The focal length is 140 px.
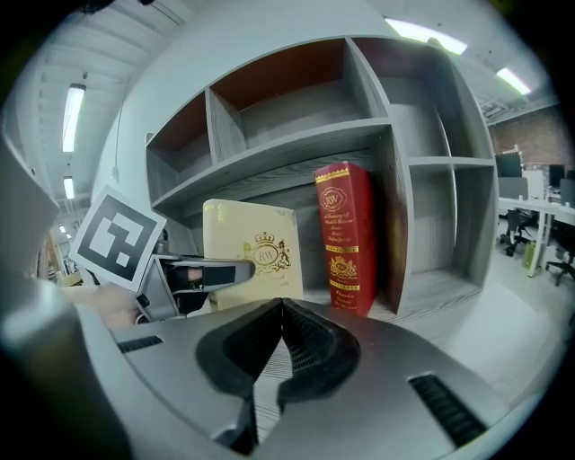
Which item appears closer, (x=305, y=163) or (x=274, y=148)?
(x=274, y=148)

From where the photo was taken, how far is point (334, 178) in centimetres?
15.1

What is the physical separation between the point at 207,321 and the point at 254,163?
258mm

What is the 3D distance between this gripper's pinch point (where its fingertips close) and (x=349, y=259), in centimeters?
10.9

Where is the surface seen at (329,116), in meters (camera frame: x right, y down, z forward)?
(0.099, -0.270, 0.258)

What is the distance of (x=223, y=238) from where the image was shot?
6.55 inches

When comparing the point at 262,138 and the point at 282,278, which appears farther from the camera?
the point at 262,138

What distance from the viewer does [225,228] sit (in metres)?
0.170

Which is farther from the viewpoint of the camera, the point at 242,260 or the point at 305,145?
the point at 305,145

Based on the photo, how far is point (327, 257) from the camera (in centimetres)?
19.5

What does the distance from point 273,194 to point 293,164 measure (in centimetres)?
9.1

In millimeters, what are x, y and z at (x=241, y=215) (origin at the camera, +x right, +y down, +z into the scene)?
(-65, -21, 184)

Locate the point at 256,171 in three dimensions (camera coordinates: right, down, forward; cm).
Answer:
(-7.1, -13.7, 29.4)

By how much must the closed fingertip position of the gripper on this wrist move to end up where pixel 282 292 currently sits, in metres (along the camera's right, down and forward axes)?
(-0.001, 0.053, 0.113)

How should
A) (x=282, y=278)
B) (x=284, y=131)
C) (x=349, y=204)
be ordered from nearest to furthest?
(x=349, y=204), (x=282, y=278), (x=284, y=131)

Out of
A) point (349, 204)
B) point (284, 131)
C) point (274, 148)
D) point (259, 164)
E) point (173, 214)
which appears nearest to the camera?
point (349, 204)

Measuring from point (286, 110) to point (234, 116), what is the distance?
0.441 feet

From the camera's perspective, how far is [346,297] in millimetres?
182

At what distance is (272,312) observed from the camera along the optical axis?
0.090 meters

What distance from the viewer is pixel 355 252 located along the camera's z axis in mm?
163

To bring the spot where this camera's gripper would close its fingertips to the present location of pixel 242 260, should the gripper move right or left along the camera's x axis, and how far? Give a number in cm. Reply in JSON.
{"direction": "left", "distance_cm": 5.0}

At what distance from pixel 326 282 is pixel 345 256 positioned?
0.732 ft

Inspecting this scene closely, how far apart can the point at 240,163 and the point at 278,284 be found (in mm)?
223

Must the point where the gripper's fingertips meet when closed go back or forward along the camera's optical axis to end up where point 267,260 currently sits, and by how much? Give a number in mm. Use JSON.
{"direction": "forward", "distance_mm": 99}

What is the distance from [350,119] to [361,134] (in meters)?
0.130

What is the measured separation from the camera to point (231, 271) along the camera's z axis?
0.478ft

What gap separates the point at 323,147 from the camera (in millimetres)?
221
